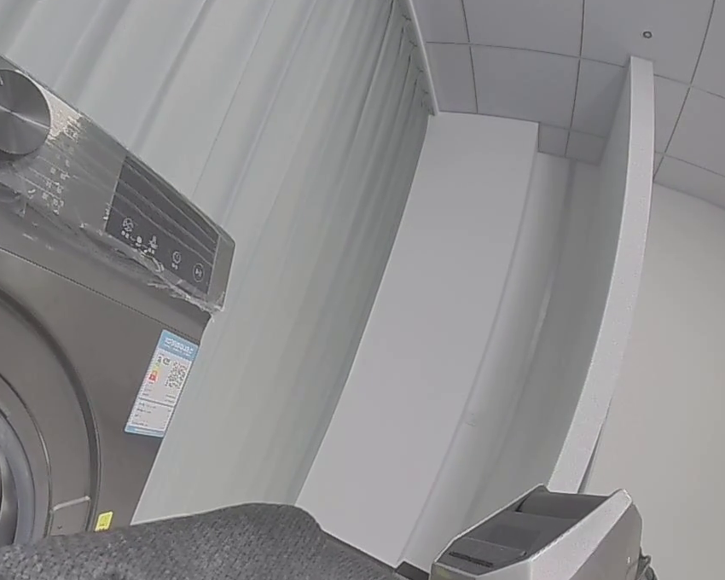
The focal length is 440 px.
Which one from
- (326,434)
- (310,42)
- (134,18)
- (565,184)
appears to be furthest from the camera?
(565,184)

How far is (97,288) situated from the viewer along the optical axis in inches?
12.58

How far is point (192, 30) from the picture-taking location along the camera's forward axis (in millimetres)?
1059

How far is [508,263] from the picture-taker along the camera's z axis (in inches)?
113.81

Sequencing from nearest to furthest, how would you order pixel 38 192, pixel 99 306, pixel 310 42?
1. pixel 38 192
2. pixel 99 306
3. pixel 310 42

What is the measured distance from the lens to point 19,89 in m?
0.23

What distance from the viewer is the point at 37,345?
10.94 inches

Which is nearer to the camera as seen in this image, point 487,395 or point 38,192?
point 38,192

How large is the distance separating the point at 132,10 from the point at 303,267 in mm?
1153

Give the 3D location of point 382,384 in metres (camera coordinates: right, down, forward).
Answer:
(0.130, 0.543, 2.672)

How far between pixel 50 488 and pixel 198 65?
3.678 feet

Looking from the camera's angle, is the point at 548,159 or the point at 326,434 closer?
the point at 326,434

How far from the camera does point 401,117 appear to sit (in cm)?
272.6

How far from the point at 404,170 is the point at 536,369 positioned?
141.5 centimetres

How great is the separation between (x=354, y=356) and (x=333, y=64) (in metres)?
1.59

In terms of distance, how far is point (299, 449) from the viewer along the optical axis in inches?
90.21

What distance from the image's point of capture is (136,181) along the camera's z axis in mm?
349

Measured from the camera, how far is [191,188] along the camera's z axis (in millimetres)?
1146

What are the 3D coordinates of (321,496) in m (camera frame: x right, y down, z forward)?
(-0.188, 1.200, 2.459)

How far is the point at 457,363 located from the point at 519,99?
177.2 cm

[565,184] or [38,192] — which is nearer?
[38,192]

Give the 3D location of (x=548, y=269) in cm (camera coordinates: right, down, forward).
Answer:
(117.5, -15.8, 296.4)

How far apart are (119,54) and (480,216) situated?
247.9cm
